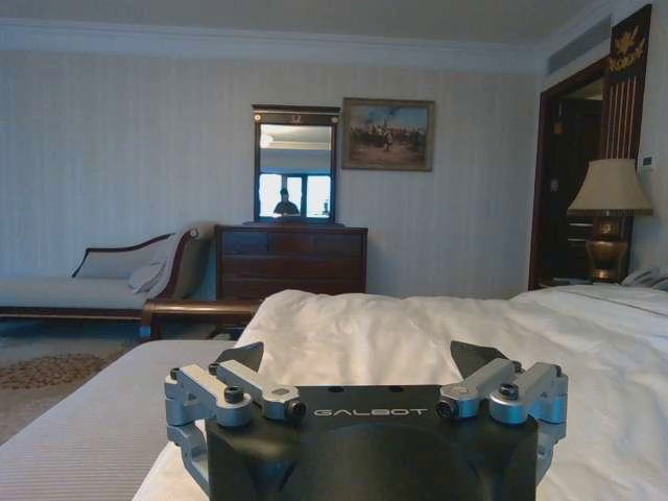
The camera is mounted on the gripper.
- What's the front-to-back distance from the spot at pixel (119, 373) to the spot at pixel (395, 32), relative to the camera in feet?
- 7.0 feet
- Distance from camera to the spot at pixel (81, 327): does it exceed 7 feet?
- Yes
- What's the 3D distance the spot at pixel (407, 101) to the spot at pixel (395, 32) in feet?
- 1.8 feet
